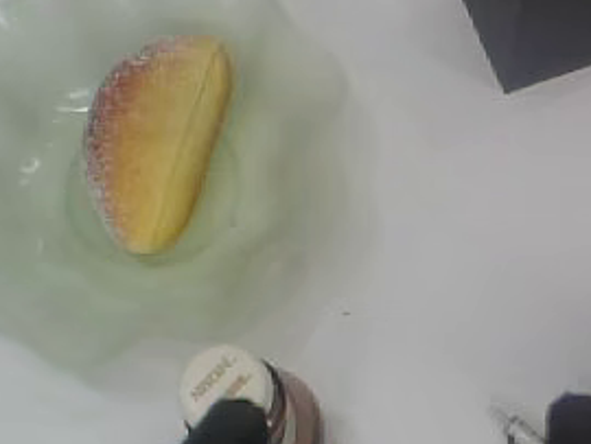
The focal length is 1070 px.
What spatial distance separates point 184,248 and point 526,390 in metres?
0.19

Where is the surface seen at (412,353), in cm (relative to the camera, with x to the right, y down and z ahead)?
(5.9, 6.6, 53.9)

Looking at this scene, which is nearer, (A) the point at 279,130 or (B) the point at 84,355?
(B) the point at 84,355

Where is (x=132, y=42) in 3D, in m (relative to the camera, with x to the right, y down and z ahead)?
(-0.087, -0.097, 0.588)

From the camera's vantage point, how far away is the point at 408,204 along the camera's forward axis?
56.9 centimetres

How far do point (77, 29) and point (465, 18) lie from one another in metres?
0.21

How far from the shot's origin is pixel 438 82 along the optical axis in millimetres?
593

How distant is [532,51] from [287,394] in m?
0.24

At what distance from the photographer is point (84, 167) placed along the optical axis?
53.9 centimetres

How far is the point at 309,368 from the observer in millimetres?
542

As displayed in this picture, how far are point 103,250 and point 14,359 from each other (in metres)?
0.07

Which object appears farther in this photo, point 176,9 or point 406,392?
point 176,9

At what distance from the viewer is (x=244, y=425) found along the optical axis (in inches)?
4.34

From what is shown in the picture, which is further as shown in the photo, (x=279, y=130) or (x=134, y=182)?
(x=279, y=130)

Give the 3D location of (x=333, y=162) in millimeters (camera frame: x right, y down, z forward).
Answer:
(19, -30, 542)

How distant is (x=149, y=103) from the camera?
532mm

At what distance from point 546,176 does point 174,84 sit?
20.1cm

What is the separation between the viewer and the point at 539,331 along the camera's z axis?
53.6 centimetres

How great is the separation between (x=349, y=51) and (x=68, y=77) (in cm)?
15.4

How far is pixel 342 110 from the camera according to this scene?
54.3cm

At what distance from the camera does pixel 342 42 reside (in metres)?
0.61
